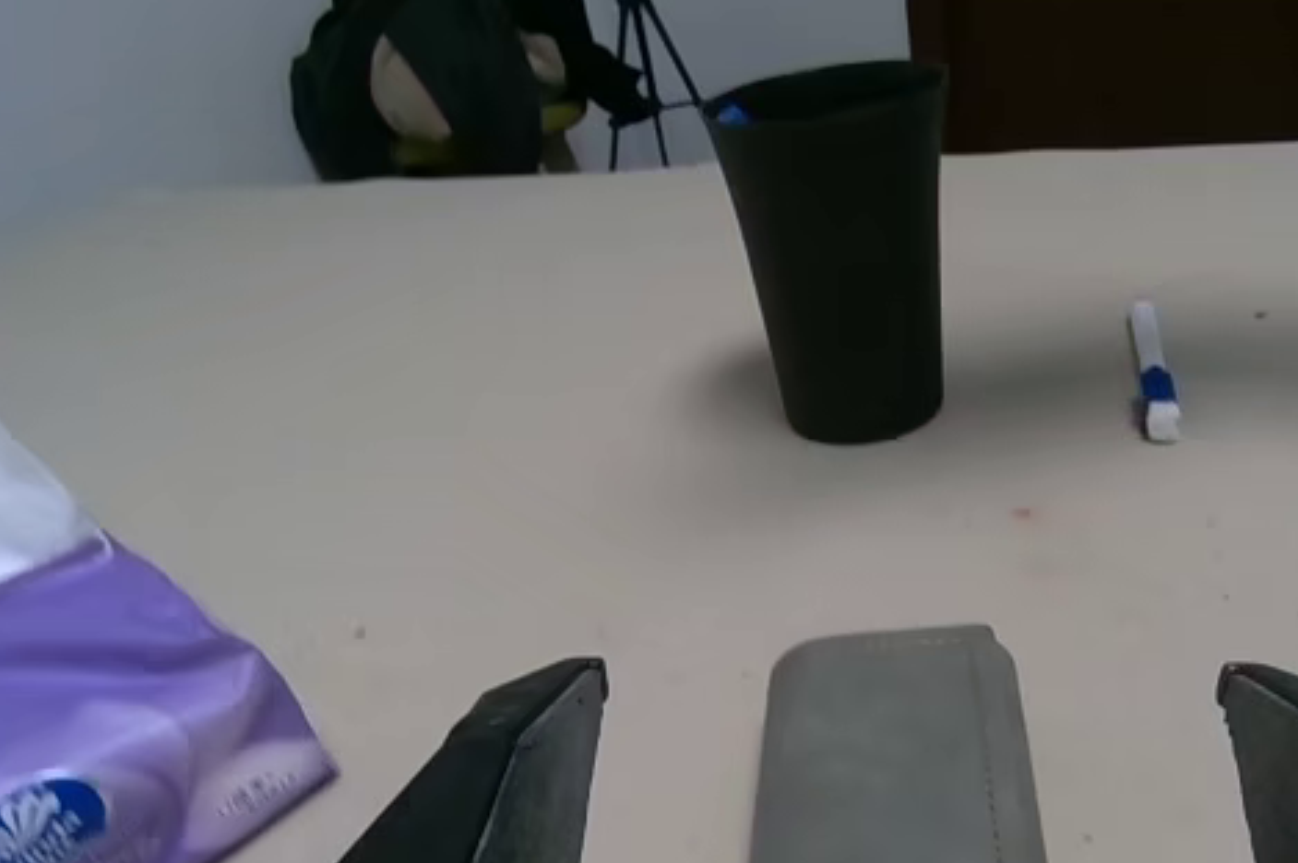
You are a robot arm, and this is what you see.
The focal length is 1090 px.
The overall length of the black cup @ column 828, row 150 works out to 5.1 inches.
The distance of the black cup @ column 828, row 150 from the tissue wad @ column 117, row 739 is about 9.5 inches.
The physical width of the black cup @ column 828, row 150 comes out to 2.5 inches.
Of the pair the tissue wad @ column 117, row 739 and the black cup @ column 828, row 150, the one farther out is the black cup.
